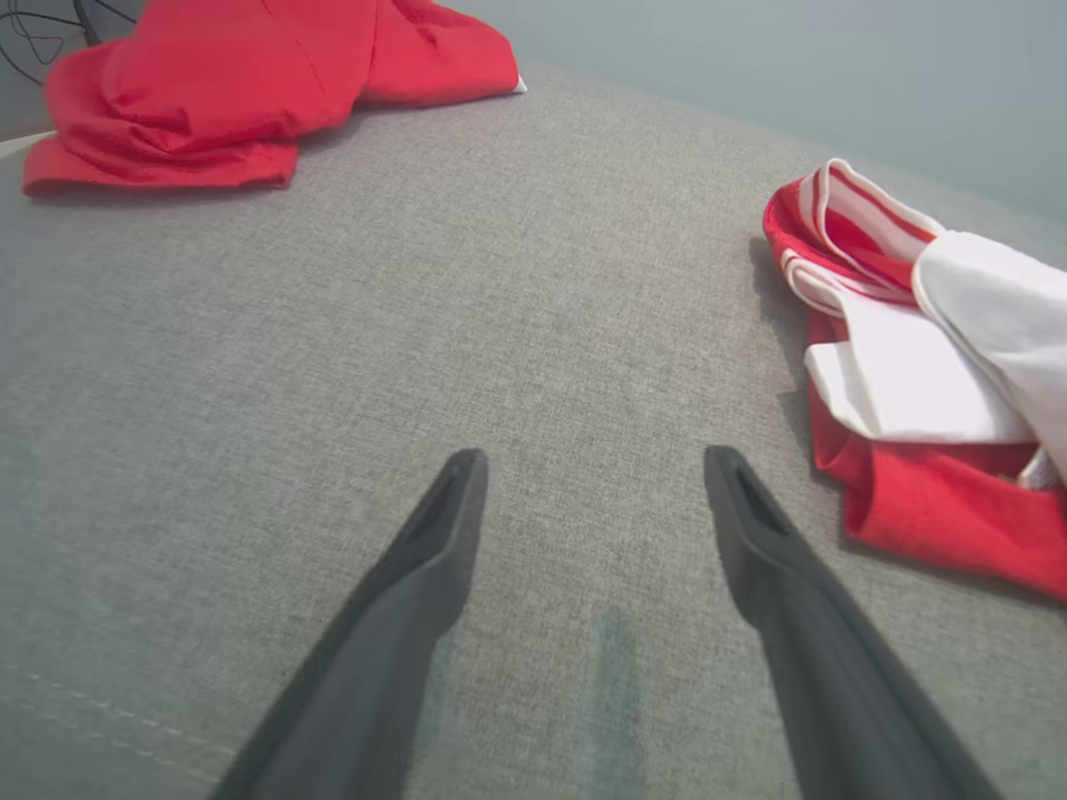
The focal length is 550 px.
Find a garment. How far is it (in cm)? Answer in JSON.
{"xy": [188, 101], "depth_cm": 20.6}
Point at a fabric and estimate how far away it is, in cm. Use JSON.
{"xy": [202, 365], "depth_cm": 16.1}
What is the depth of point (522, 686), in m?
0.132
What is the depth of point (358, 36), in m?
0.274
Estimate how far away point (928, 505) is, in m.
0.154
